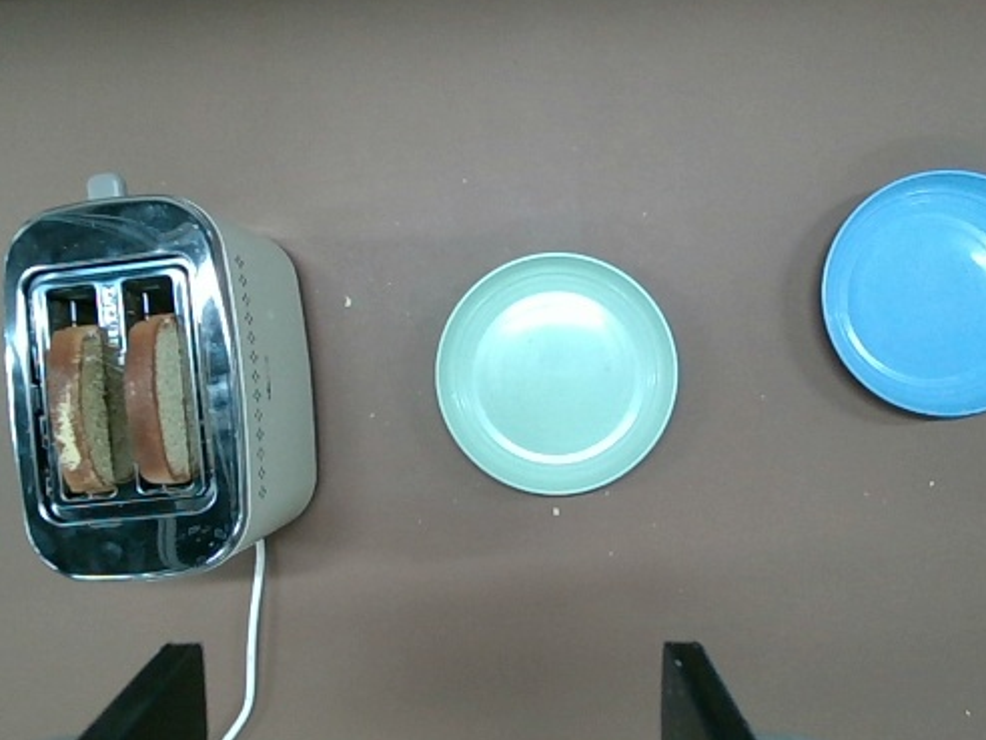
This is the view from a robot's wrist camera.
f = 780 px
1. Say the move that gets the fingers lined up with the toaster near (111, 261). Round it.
You'd go 23 cm left and 10 cm up.
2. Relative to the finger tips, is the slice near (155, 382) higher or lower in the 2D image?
In the 2D image, the slice near (155, 382) appears higher than the finger tips.
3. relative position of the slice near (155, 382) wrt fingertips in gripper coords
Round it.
Should be 19 cm left, 3 cm up and 30 cm forward.
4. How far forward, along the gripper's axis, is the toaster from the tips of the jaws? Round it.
34 cm.
